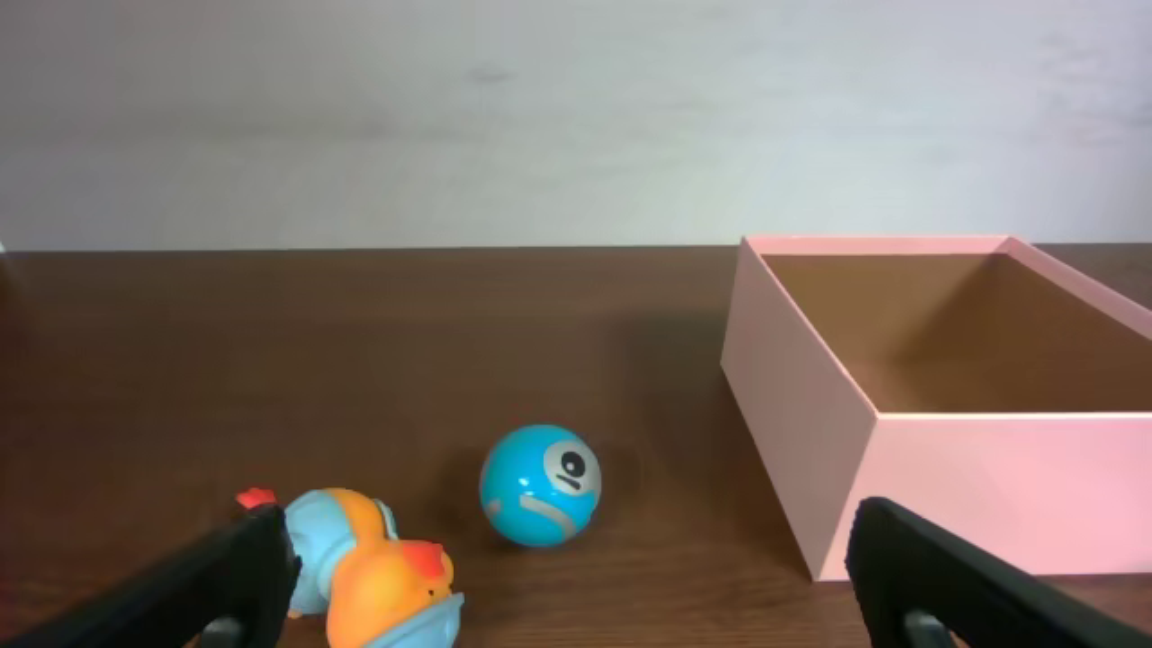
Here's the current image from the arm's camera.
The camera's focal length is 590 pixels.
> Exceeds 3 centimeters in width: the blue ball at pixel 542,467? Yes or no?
Yes
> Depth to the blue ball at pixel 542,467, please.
0.262 meters
